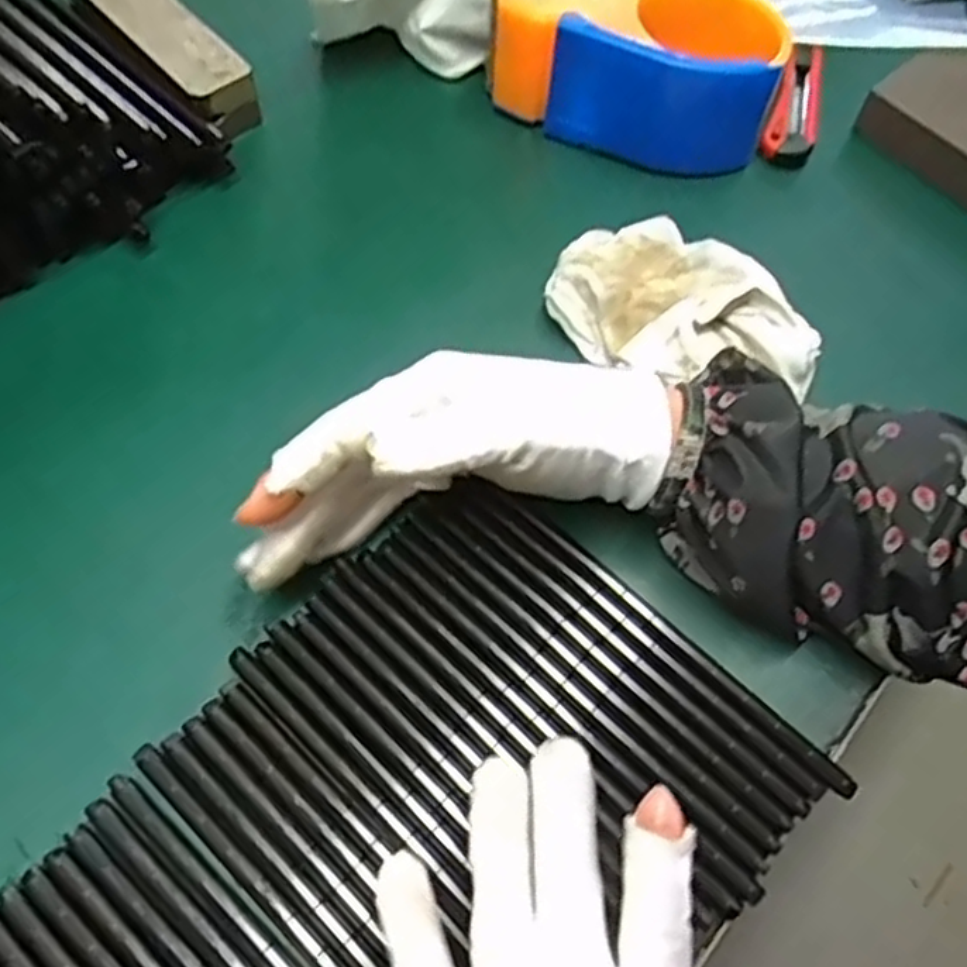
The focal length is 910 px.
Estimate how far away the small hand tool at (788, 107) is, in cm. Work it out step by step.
Edge pixels: (821, 47), (779, 167)
Real size parallel to the image plane ≈ 6.5 cm
Apparent size = √((821 - 779)² + (167 - 47)²) = 127 px
Depth = focal length × real size / apparent size = 910 × 6.5 / 127 = 46.6 cm
